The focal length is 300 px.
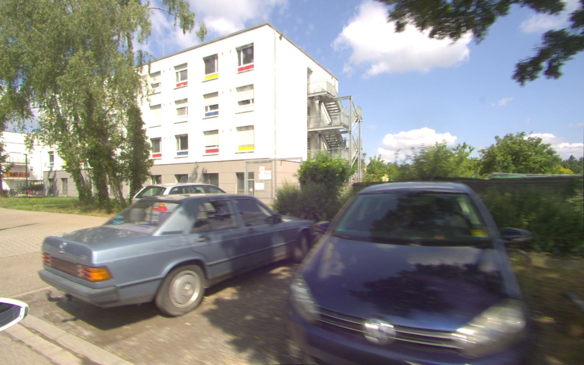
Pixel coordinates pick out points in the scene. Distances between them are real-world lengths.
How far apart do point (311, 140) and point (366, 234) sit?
914 inches

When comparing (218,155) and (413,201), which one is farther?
(218,155)

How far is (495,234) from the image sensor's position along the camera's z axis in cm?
251

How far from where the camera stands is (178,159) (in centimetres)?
2532

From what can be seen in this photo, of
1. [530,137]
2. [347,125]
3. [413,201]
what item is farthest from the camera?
[347,125]

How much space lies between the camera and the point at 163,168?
26.2m

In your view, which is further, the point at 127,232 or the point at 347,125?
the point at 347,125

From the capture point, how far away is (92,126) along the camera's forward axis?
12691mm

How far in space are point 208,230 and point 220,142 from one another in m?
19.2

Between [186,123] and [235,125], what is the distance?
536 cm

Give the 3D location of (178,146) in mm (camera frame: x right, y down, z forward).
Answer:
(-9863, -3500, 25866)

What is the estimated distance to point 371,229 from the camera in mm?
4134

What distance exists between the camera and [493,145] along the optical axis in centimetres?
1994

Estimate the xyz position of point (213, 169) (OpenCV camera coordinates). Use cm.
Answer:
(-619, -138, 2326)

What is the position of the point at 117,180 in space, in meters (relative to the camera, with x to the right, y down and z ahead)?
(-7.56, -0.31, 12.94)

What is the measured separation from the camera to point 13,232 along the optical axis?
828 centimetres

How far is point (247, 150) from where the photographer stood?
21814 millimetres

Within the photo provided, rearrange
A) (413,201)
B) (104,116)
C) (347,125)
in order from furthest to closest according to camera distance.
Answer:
(347,125), (104,116), (413,201)

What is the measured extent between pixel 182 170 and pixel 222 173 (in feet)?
14.7

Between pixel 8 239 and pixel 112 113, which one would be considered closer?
pixel 8 239

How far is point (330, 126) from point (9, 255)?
21.4 metres

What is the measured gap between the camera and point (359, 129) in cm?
2728

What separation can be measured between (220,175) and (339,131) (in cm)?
1068
